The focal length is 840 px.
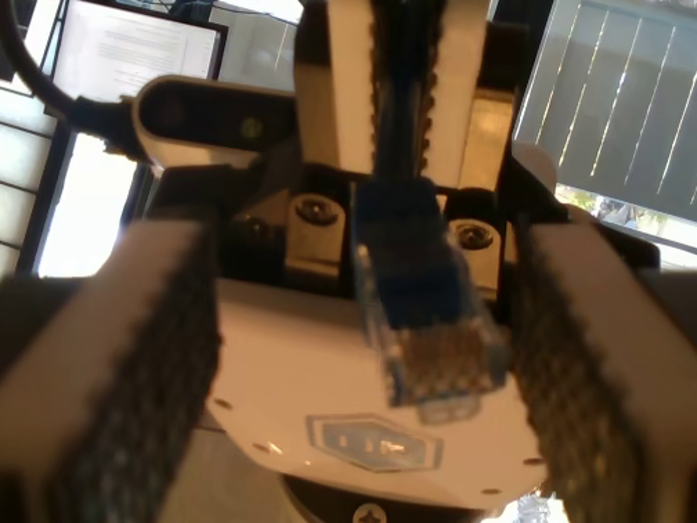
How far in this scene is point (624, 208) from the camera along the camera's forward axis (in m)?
2.616

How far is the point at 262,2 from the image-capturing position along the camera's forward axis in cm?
206.0

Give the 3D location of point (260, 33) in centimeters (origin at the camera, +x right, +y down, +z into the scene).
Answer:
(-27.4, -71.1, 263.4)

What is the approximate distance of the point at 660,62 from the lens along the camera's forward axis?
2601mm

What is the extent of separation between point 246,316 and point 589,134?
266.9 centimetres

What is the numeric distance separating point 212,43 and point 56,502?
6.734 feet

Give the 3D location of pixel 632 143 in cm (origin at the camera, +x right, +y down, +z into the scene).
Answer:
(89.6, -37.3, 263.0)

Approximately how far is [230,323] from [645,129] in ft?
8.819

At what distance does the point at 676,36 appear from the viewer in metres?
2.585

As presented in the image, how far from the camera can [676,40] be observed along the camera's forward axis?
2.585 m

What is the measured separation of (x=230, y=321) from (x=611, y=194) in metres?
2.656

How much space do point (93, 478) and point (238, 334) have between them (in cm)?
7.1

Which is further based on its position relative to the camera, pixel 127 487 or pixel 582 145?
pixel 582 145

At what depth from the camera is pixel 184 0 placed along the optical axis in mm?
2228

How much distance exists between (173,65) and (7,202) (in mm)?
613

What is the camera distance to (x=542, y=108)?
2673 millimetres

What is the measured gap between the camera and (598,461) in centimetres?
7.7

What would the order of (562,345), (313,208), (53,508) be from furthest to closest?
(313,208)
(562,345)
(53,508)

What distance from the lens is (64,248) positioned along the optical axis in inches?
88.52

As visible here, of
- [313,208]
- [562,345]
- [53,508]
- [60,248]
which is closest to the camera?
[53,508]

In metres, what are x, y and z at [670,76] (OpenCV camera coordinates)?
(1.000, -0.574, 2.594)

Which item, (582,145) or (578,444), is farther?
(582,145)

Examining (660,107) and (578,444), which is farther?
(660,107)
